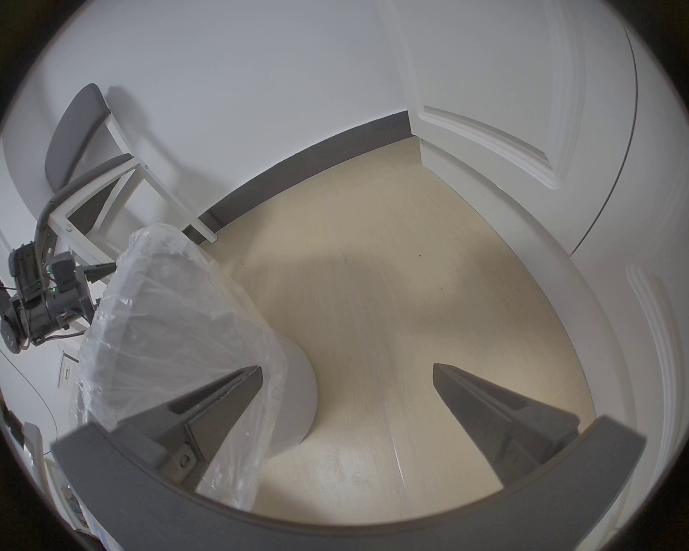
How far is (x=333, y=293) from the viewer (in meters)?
0.307

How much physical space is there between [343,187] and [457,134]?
0.317 m

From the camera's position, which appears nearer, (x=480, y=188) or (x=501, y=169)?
(x=501, y=169)

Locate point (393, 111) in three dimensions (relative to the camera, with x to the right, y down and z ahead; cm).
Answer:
(15.2, -51.7, 45.2)

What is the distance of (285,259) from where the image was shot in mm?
399

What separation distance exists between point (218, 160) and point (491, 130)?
68.9cm

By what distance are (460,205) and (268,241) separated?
0.450 metres

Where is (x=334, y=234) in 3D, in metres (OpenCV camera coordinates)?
(-0.021, -0.088, 0.383)

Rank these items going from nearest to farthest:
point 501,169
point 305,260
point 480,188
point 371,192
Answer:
1. point 501,169
2. point 480,188
3. point 305,260
4. point 371,192

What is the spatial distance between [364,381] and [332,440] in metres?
0.090

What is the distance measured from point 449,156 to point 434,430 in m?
0.429

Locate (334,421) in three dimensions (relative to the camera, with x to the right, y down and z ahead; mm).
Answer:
(-13, 186, 201)

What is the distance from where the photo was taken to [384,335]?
0.242 meters

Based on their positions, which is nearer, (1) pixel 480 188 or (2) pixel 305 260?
(1) pixel 480 188

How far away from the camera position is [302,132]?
1.535 ft

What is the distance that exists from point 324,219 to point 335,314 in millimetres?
241

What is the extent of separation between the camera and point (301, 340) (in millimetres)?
283

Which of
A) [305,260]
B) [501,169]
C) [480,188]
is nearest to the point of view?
[501,169]

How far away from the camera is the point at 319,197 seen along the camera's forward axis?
0.491 metres

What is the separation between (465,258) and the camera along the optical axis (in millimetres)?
255

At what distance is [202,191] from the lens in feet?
1.705

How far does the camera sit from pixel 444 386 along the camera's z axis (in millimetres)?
78
